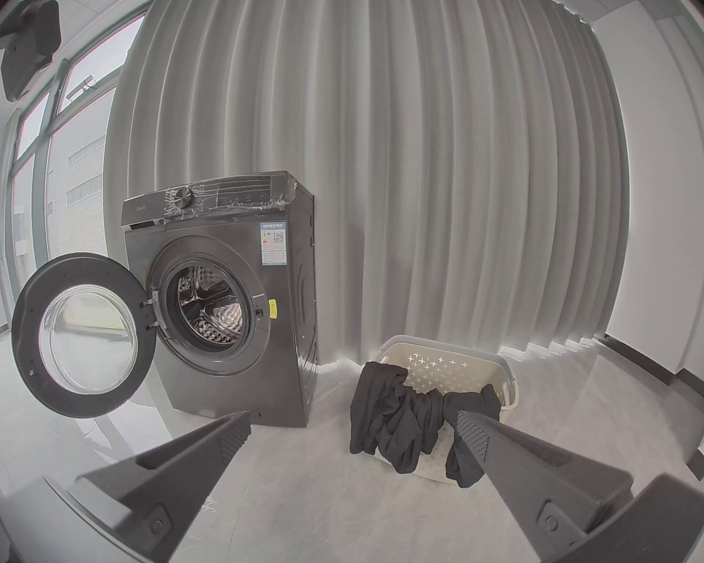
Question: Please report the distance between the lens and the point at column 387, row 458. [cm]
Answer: Roughly 43 cm.

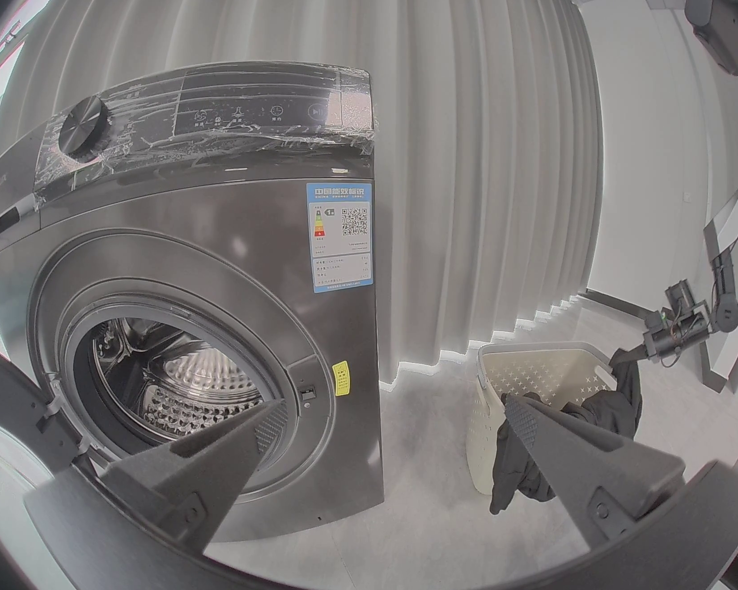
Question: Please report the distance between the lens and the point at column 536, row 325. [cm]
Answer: Roughly 127 cm.

